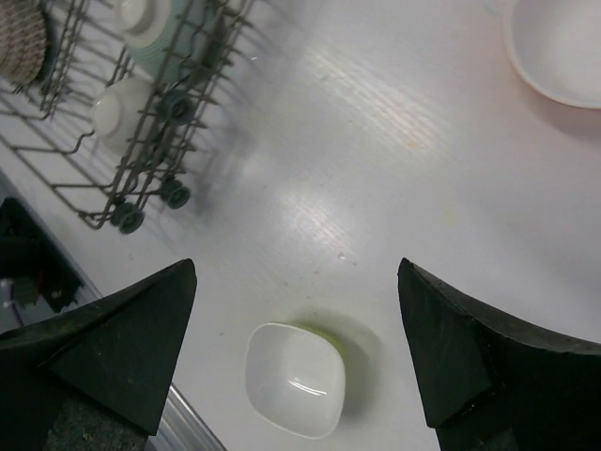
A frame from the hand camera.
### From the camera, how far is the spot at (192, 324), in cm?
44.8 centimeters.

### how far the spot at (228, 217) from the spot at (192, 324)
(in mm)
My estimate is 143 millimeters.

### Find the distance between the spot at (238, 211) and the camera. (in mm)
About 408 millimeters from the camera.

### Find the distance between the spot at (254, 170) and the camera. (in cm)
Depth: 39.7 centimeters.

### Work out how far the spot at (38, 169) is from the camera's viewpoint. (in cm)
Close to 55.4 centimeters.

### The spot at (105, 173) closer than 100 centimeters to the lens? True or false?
true

